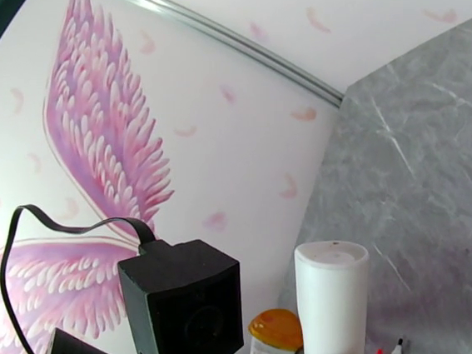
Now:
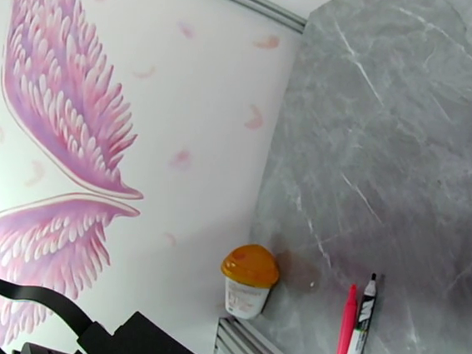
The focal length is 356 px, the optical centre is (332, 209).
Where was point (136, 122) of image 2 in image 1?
[173, 178]
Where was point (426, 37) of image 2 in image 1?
[457, 112]
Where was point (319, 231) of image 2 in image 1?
hidden
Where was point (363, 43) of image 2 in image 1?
[398, 118]
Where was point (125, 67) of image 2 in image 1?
[166, 123]
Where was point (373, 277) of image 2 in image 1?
[399, 342]
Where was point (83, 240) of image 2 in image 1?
[110, 284]
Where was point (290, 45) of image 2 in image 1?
[327, 118]
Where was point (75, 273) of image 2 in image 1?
[98, 314]
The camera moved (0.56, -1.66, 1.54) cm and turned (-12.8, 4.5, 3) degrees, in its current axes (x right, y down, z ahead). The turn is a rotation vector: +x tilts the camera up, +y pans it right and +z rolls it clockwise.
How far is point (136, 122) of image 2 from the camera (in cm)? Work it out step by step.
Same point in image 1: (173, 178)
Lens distortion: too large to triangulate
Depth ≈ 61.7 cm
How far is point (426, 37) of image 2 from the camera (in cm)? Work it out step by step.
Same point in image 1: (457, 112)
Lens distortion: too large to triangulate
Depth ≈ 42.4 cm
